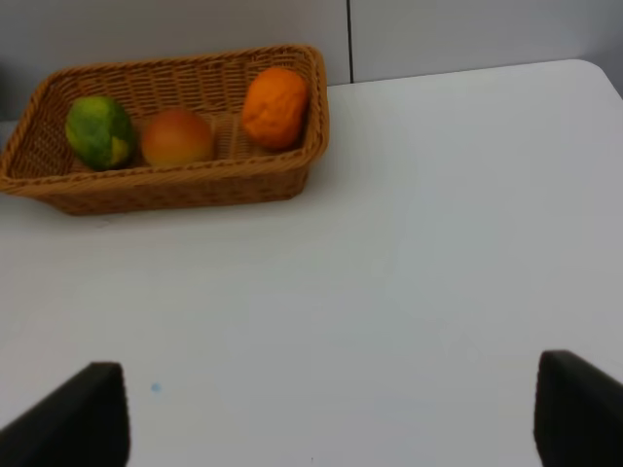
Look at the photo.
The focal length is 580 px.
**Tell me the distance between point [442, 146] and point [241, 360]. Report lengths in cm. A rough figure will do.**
30 cm

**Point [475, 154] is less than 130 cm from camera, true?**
yes

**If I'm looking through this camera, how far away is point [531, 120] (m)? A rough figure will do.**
0.60 m

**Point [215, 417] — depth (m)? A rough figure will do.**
0.41 m

